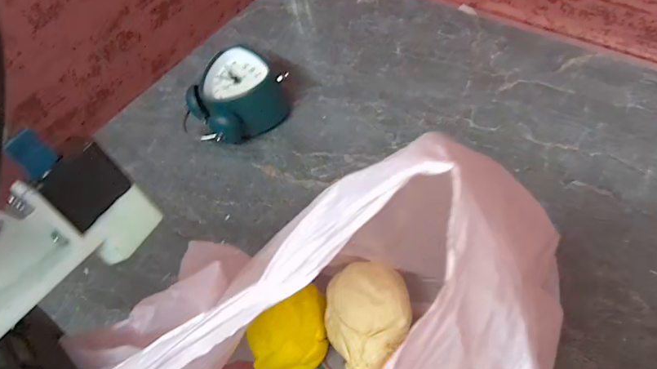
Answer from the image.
**Question:** how far is the teal alarm clock at (237,98) from the yellow fruit at (286,336) in real life
Tell me briefly.
**Answer:** Around 264 mm.

**Question:** Measure the width of the teal alarm clock from the image. Tell me briefly.
**Answer:** Something like 92 mm.

**Question:** Depth of the teal alarm clock from the viewer? Tell me briefly.
**Answer:** Looks like 559 mm.

